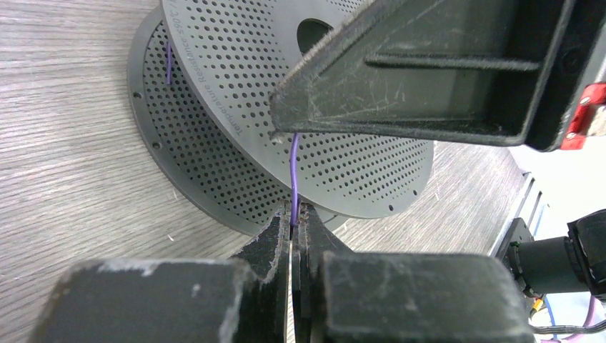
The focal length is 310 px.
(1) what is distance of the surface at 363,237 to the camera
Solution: 24.4cm or so.
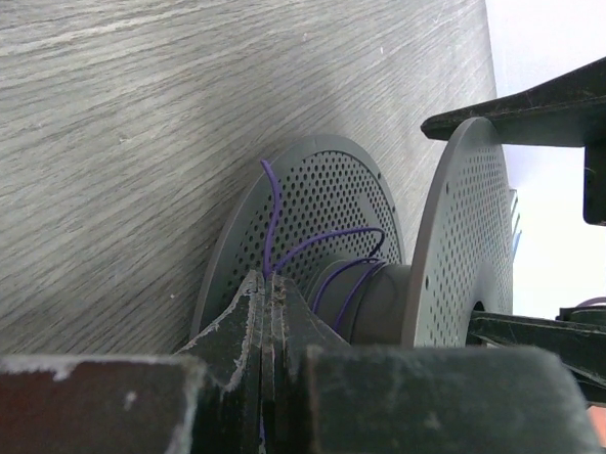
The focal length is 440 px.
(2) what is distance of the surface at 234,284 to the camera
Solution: 15.6cm or so.
